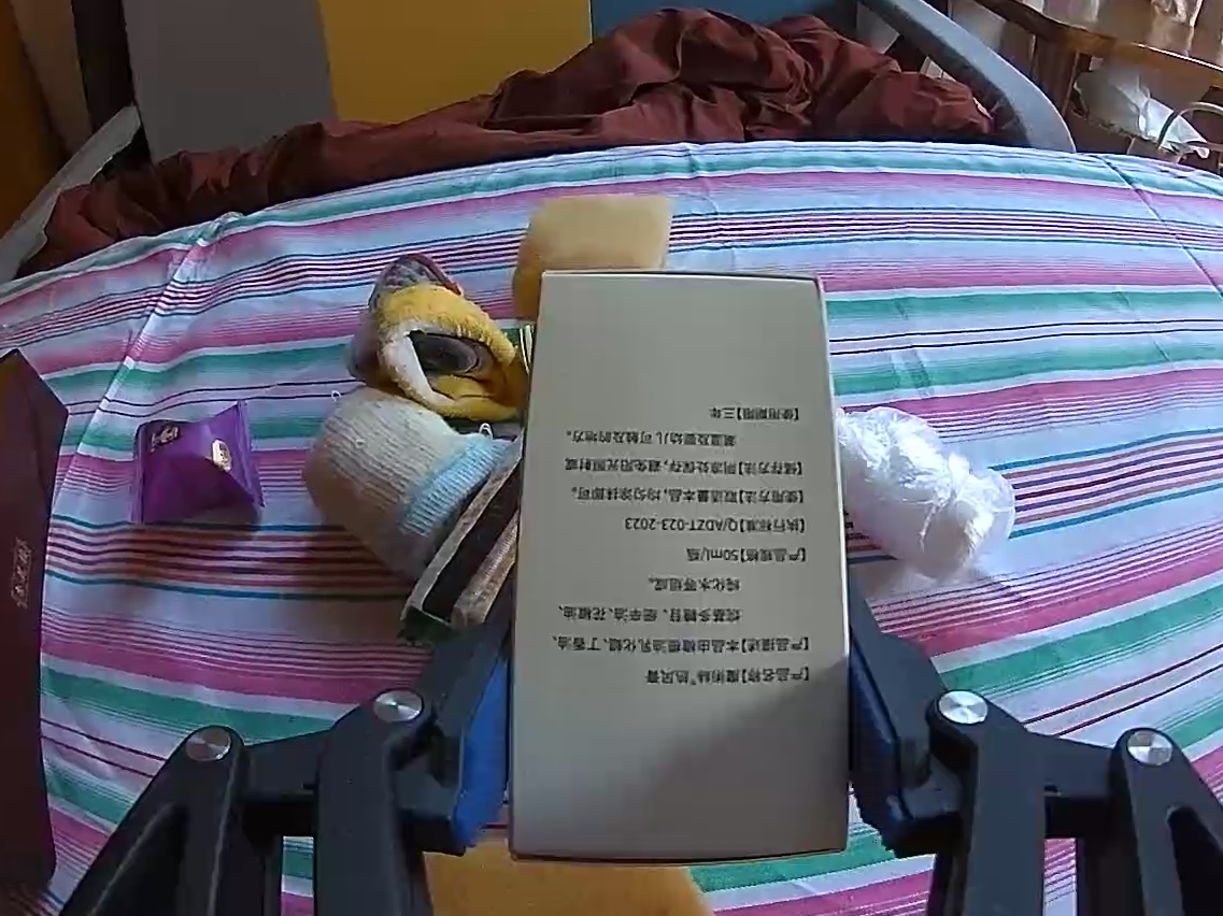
If a printed copy of the photo were rotated by 180 degrees twice, where would the purple packet at column 198, row 466 be, left or right? Format: JSON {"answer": "left"}
Starting from the centre of the picture, which direction leads toward the rolled white sock at column 397, row 487, right or left? Format: JSON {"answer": "left"}
A person faces the camera. To push the purple packet at column 198, row 466 toward the rolled white sock at column 397, row 487, which way should they slide it, their left or right? Format: JSON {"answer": "left"}
